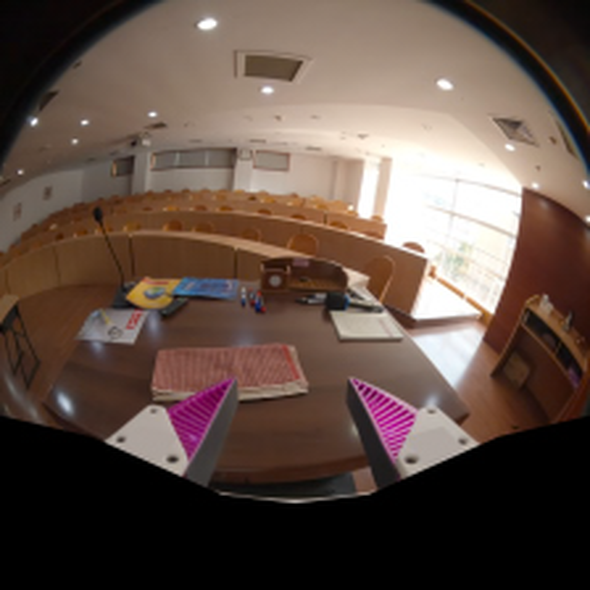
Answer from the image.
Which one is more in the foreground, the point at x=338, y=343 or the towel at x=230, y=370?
the towel at x=230, y=370
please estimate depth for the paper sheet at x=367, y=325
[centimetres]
~84.2 cm
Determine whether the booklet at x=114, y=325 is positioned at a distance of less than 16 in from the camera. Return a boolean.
false
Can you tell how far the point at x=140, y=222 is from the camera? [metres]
~3.397 m
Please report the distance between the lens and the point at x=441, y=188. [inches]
~162.4 in
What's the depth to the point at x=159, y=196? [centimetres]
~511.0 cm
